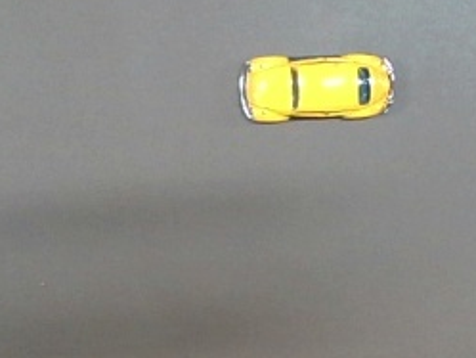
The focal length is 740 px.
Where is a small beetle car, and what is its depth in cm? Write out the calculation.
Pixel: (320, 87)
Opposite edges: (239, 90), (392, 87)
Apparent size = √((392 − 239)² + (90 − 87)²) = 153 px
Physical size ≈ 11.0 cm
Depth = focal length × physical size / apparent size = 740 × 11.0 / 153 = 53.2 cm
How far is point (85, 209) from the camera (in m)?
0.58
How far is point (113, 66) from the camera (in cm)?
56.0
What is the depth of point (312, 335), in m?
0.59
